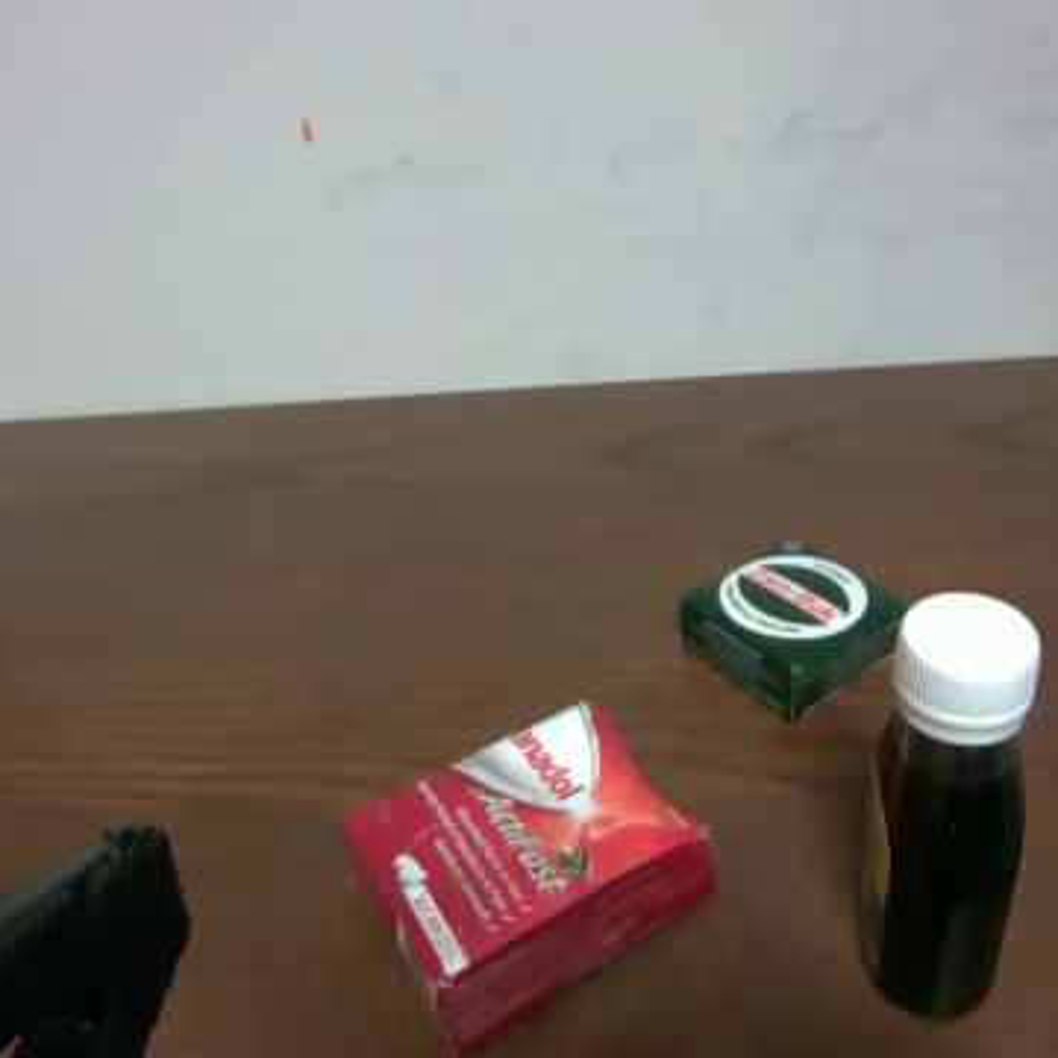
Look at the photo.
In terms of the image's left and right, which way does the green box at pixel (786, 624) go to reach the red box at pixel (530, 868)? left
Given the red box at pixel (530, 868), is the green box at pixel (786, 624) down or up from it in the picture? up
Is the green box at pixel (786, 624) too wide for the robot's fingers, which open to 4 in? No
